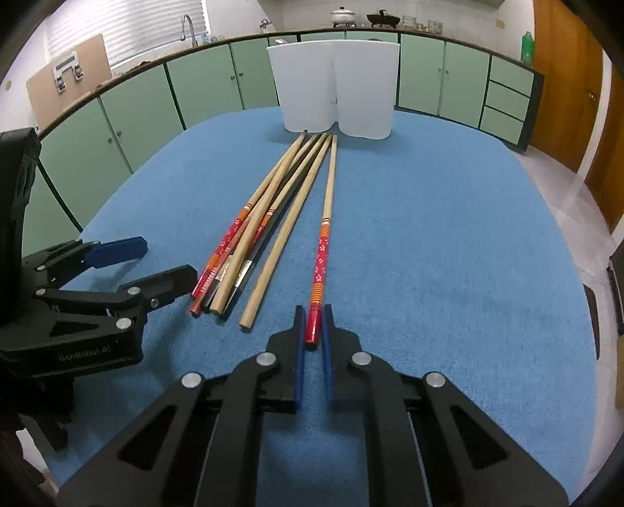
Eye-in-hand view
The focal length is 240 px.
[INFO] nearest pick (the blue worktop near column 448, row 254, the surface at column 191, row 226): The blue worktop near column 448, row 254.
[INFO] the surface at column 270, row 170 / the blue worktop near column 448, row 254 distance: 18.2 cm.
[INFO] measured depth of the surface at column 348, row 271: 14.7 cm.
